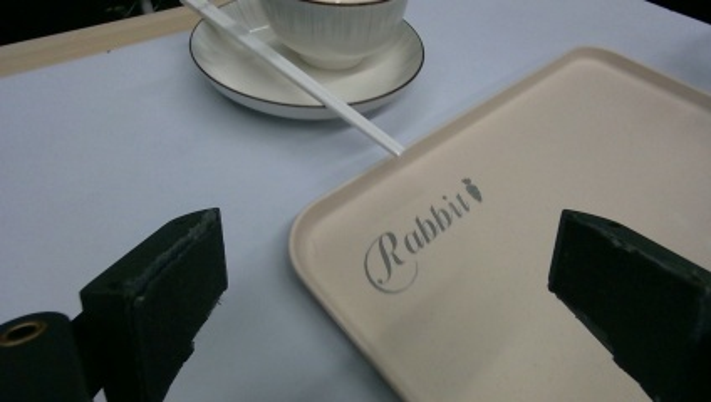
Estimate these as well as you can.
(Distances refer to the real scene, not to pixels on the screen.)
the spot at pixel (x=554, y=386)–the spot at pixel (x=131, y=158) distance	27.5 cm
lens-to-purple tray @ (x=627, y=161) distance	Can't see any purple tray
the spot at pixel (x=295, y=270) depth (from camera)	18.5 cm
